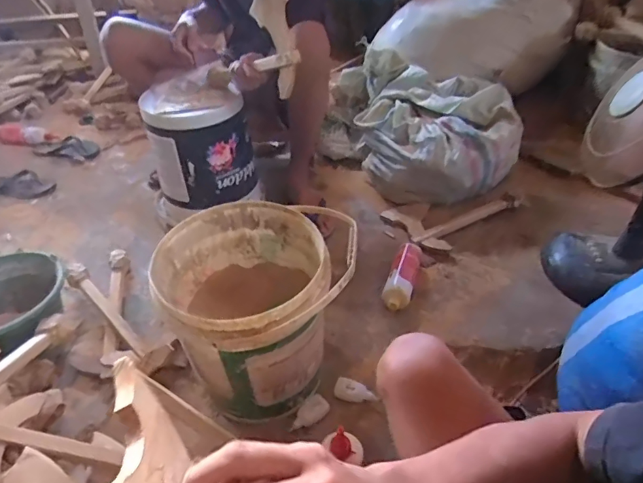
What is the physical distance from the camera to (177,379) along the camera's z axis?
1.04 meters

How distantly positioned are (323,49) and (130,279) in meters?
0.77

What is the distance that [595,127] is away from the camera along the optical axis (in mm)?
891

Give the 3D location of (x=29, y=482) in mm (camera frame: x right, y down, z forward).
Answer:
(-413, 340, 651)

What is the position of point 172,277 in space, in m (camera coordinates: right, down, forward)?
(-0.274, 0.066, 0.846)

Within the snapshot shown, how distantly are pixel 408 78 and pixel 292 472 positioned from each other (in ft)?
4.55

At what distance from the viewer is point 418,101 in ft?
4.67

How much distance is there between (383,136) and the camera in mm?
1406

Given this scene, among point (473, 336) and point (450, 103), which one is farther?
point (450, 103)

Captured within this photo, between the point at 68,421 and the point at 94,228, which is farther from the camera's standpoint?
the point at 94,228

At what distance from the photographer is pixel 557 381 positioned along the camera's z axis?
3.084ft

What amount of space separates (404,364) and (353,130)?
1251mm

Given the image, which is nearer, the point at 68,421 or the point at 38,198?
the point at 68,421

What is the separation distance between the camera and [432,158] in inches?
51.10

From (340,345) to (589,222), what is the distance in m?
1.03

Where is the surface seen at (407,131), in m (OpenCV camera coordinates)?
(0.260, -0.332, 1.393)

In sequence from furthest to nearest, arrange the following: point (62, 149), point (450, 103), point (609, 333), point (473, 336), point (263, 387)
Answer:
point (62, 149) → point (450, 103) → point (473, 336) → point (263, 387) → point (609, 333)

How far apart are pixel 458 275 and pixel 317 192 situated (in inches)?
20.08

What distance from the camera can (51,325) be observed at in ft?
2.92

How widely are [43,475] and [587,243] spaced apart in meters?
1.20

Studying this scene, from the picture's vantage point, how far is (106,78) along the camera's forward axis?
1947 mm

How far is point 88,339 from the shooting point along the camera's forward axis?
1.06m

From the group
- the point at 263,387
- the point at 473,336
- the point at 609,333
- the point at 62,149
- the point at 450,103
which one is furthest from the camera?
the point at 62,149
